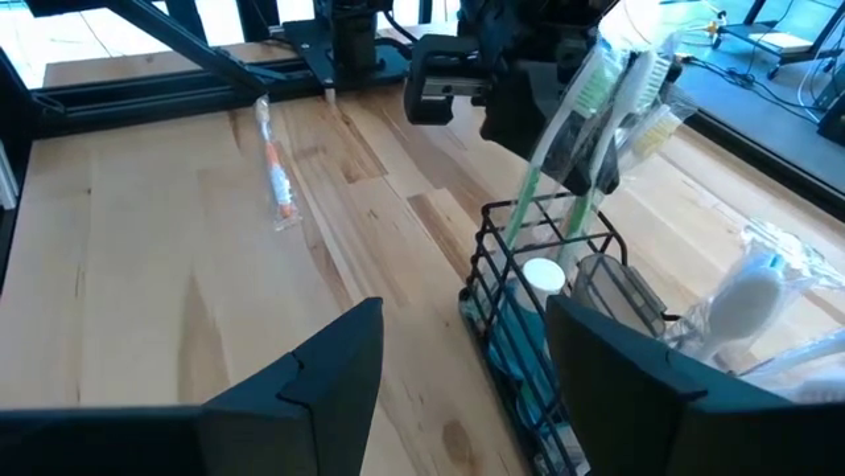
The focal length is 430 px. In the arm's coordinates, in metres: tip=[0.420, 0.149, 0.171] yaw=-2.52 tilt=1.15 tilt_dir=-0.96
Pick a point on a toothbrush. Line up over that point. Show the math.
Toothbrush: at (650, 70)
Where the gripper would land: below the picture
Error right in the picture ≈ 0.086 m
Error up in the picture ≈ 0.120 m
Picture right, in the arm's axes = (cos(yaw), sin(yaw)) = (cos(-2.52), sin(-2.52)) = (-0.813, -0.582)
Picture up, in the arm's axes = (-sin(yaw), cos(yaw)) = (0.582, -0.813)
Move = error right · picture right + error up · picture up = 0.086 · (-0.813, -0.582) + 0.120 · (0.582, -0.813) = (0.000, -0.148) m
Goal = tip + move = (0.420, 0.149) + (0.000, -0.148) = (0.420, 0.001) m
Distance to move = √(0.000² + (-0.148)²) = 0.148 m
Lined up before the move (within 0.02 m)? 0.148 ≥ 0.02, so no
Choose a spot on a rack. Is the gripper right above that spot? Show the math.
Rack: at (485, 298)
Where the gripper would land: below the picture
Error right in the picture ≈ 0.027 m
Error up in the picture ≈ 0.108 m
Picture right, in the arm's axes = (cos(yaw), sin(yaw)) = (cos(-2.52), sin(-2.52)) = (-0.813, -0.582)
Picture up, in the arm's axes = (-sin(yaw), cos(yaw)) = (0.582, -0.813)
Move = error right · picture right + error up · picture up = 0.027 · (-0.813, -0.582) + 0.108 · (0.582, -0.813) = (0.041, -0.104) m
Goal = tip + move = (0.420, 0.149) + (0.041, -0.104) = (0.461, 0.045) m
Distance to move = √(0.041² + (-0.104)²) = 0.112 m
Lined up (within 0.02 m)? 0.112 ≥ 0.02, so no
